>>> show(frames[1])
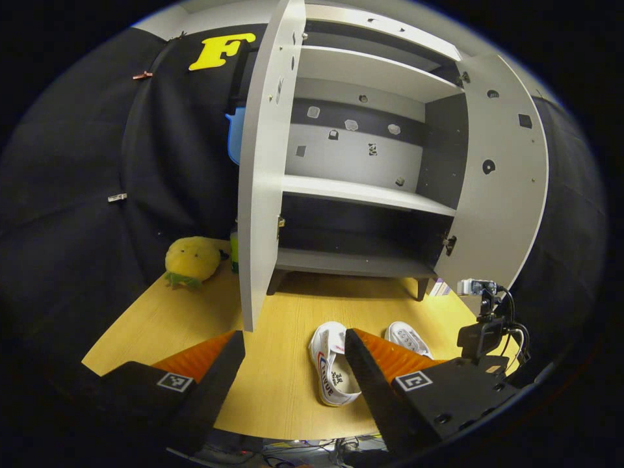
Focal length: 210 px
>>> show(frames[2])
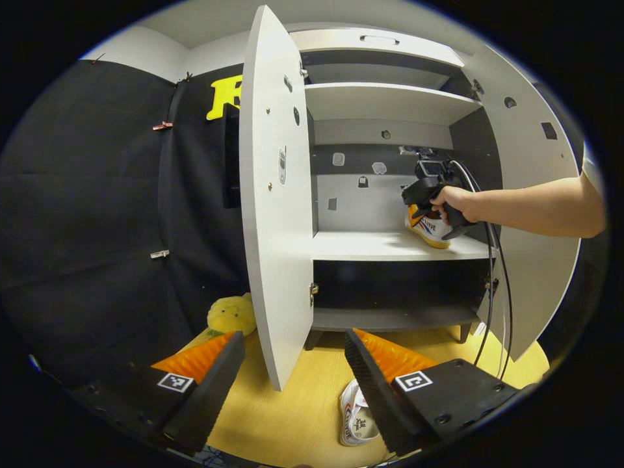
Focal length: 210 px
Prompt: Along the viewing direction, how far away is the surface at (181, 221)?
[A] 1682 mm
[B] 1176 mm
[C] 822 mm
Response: [C] 822 mm

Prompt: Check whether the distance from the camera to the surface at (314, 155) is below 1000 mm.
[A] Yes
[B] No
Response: [A] Yes

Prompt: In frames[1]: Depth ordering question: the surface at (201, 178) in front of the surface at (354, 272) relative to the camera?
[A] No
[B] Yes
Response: [A] No

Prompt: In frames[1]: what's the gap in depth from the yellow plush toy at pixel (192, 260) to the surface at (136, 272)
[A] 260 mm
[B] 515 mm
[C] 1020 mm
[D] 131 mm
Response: [A] 260 mm

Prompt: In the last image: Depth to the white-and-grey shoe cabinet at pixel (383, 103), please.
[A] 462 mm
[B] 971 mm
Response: [A] 462 mm

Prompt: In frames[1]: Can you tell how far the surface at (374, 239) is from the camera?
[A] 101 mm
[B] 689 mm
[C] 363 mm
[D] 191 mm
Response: [B] 689 mm

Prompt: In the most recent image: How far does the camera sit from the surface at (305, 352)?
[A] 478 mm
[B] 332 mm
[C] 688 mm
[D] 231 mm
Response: [A] 478 mm

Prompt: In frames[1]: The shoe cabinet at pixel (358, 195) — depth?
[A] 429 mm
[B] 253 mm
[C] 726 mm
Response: [A] 429 mm

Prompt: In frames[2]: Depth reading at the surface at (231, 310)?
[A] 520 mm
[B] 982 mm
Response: [A] 520 mm

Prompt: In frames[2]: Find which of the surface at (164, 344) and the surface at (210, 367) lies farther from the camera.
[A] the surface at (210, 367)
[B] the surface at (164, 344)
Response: [B] the surface at (164, 344)

